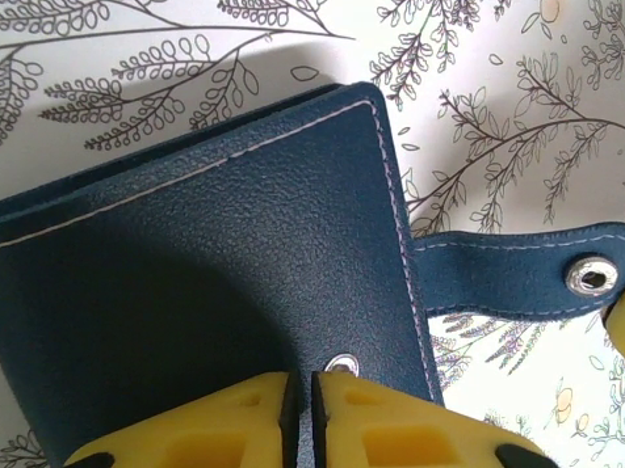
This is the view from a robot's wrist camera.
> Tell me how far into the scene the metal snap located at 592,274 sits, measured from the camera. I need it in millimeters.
107 millimeters
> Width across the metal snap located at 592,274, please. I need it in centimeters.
1.0 centimeters
